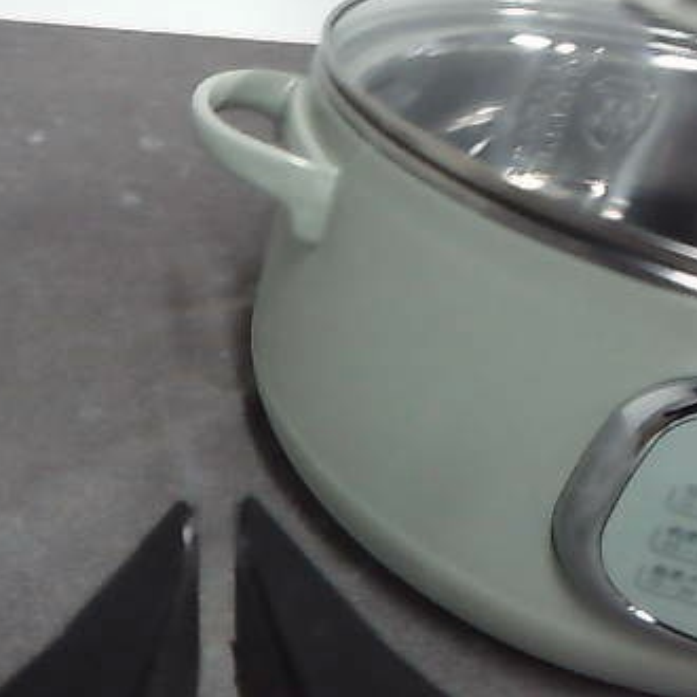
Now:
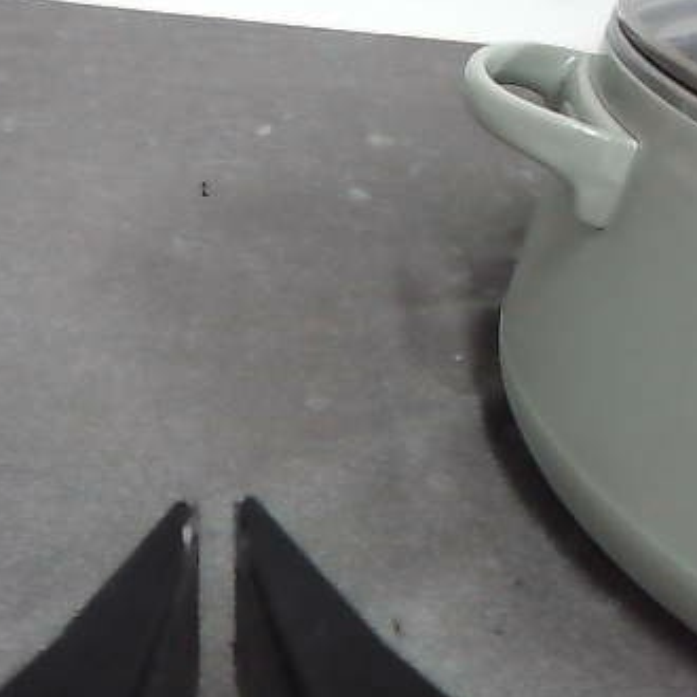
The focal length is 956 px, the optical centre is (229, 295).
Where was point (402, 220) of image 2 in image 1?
[172, 224]
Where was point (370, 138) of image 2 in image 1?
[142, 141]
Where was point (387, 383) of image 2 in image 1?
[157, 388]
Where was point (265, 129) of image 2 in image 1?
[36, 137]
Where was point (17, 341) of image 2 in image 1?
out of view
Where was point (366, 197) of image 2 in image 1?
[138, 202]
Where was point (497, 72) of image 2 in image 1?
[223, 101]
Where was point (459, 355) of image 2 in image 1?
[224, 354]
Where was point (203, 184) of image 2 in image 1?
out of view
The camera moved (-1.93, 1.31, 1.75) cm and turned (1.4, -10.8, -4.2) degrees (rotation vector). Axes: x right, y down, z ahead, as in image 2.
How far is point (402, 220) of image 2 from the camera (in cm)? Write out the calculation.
Same point in image 1: (172, 224)
Lens distortion: small
With the camera's turn undone = (172, 224) rotated by (-1.4, 10.8, 4.2) degrees = (357, 250)
Parallax in x = 357 − 402 = -45 px
Pixels from centre = 357 − 229 = 128 px
Depth = (focal length × move right − pixels from centre × move ahead) ÷ parallax = (956 × (-1.93) − 128 × 1.75) ÷ (-45) = (-1845.08 − 224) ÷ (-45) = -2069.08 ÷ (-45) = 46.0 cm
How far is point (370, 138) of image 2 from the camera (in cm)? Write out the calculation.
Same point in image 1: (142, 141)
Lens distortion: small
With the camera's turn undone = (142, 141) rotated by (-1.4, 10.8, 4.2) degrees = (333, 165)
Parallax in x = 333 − 370 = -37 px
Pixels from centre = 333 − 229 = 104 px
Depth = (focal length × move right − pixels from centre × move ahead) ÷ parallax = (956 × (-1.93) − 104 × 1.75) ÷ (-37) = (-1845.08 − 182) ÷ (-37) = -2027.08 ÷ (-37) = 54.8 cm
